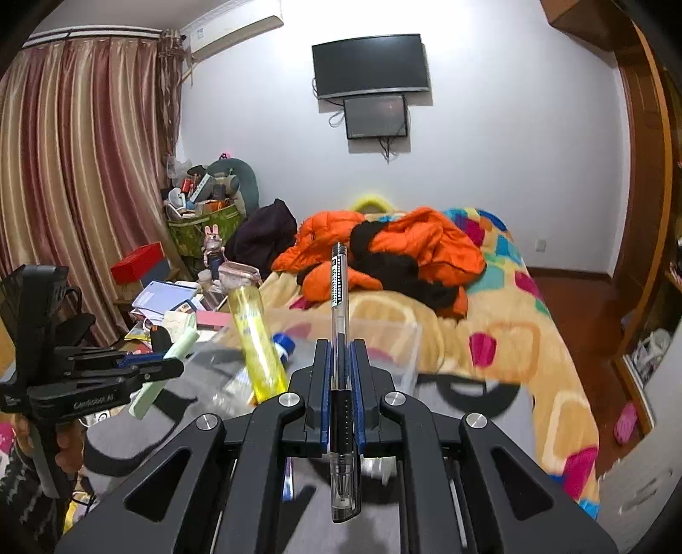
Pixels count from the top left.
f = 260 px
how far is the point at (423,313) from the point at (284,323) in real life
Answer:
13.3 inches
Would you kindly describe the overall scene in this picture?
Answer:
This is a lived-in bedroom seen from a camera on a gripper, whose dark jaws hold a clear pen upright in the foreground. Behind it are a cluttered surface with a clear plastic bin and a yellow tube-shaped item, and a colourful bed with an orange and black garment on it. Striped curtains hang on the left, and wooden furniture stands on the right.
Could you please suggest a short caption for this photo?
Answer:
Gripper holding up a pen
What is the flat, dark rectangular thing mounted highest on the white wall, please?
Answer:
A screen, probably a TV
Compute the norm of the vector from the bed at (512,333) to the point at (327,245).
Answer:
23.5 inches
